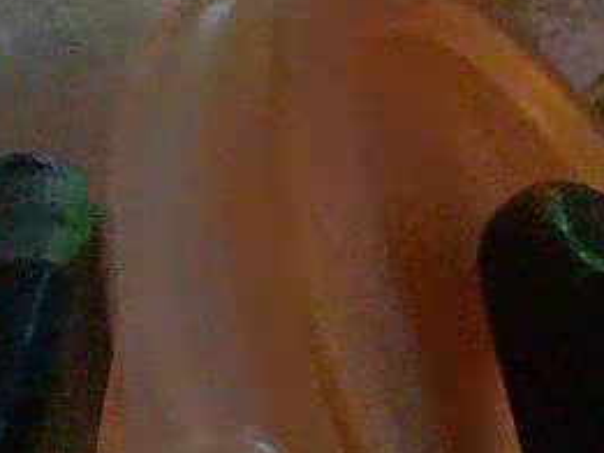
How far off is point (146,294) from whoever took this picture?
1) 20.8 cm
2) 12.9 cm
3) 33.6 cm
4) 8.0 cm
4
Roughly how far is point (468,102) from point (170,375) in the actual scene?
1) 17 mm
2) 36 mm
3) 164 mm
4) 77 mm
4
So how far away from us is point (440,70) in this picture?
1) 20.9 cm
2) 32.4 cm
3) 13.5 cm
3
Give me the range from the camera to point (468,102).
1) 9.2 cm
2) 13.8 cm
2
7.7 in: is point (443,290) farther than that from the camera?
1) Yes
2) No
2
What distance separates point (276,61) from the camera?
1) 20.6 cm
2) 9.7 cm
2
